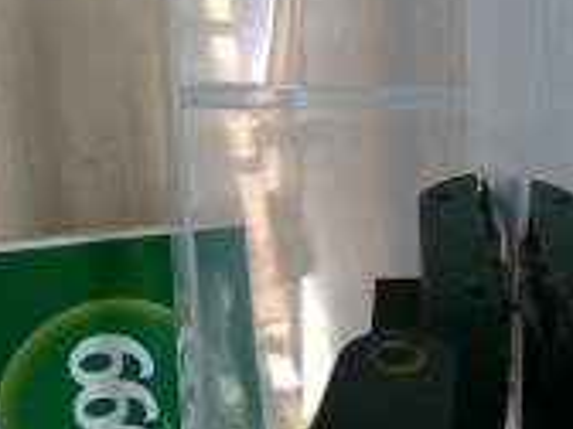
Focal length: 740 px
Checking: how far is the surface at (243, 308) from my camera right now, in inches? 11.2 in.
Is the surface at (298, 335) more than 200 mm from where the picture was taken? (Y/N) Y
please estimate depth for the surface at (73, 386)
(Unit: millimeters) That's 200 mm.
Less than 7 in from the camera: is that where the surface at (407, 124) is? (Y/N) N
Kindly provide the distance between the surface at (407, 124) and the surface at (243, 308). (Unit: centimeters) approx 9.9 cm
